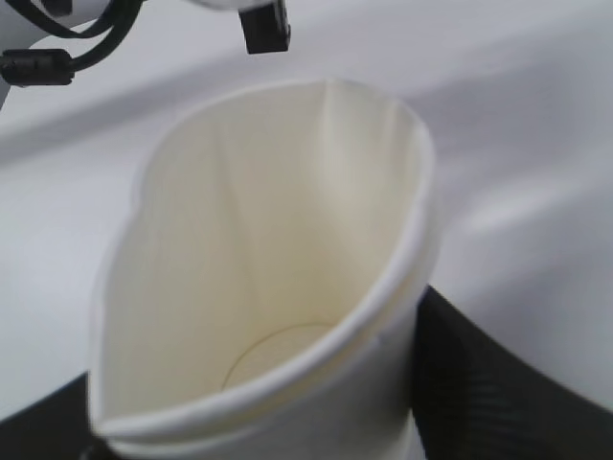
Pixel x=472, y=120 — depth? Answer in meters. about 0.300 meters
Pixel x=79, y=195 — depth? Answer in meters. about 0.346 meters
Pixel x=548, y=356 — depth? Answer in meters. about 0.184 meters
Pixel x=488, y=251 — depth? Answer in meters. about 0.226 meters
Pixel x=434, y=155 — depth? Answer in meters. about 0.280 meters
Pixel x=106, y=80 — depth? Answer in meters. about 0.488 meters
